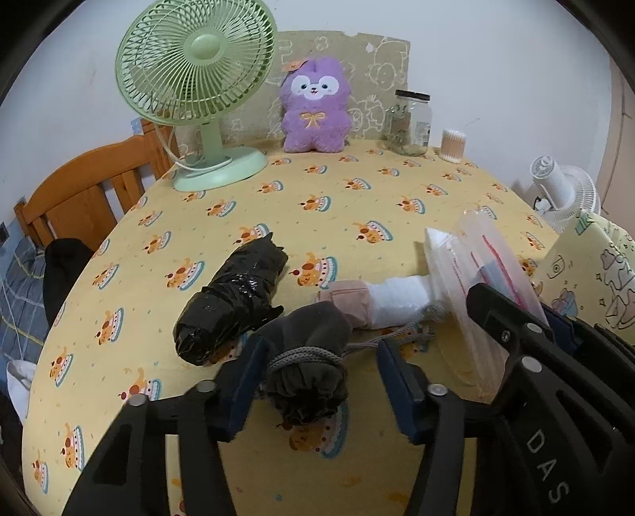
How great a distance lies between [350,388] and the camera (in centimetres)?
12.7

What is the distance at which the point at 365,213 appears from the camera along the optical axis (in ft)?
0.848

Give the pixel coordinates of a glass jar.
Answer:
(410, 123)

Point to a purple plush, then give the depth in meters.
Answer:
(314,106), 0.367 meters

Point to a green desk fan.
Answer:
(198, 79)

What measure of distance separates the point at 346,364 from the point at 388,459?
0.062 m

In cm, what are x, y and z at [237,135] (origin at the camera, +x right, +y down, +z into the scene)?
(-19.3, -33.0, 47.8)

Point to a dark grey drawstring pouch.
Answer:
(307, 357)

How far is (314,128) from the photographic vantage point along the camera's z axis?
1.277ft

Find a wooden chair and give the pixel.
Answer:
(79, 199)

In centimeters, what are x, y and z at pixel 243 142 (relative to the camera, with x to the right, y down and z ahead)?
(-17.7, -31.3, 48.4)

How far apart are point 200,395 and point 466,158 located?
660 millimetres

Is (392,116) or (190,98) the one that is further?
(392,116)

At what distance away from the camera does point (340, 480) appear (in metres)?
0.090

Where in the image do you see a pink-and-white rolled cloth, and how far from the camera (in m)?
(378, 303), 0.148 m

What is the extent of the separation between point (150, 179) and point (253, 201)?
1.506ft

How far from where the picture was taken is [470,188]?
0.330m

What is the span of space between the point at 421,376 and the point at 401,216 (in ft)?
0.689

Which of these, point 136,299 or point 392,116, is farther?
point 392,116

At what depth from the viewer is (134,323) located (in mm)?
154

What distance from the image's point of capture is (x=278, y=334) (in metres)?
0.115

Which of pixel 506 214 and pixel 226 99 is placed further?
pixel 506 214

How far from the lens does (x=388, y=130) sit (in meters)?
0.427
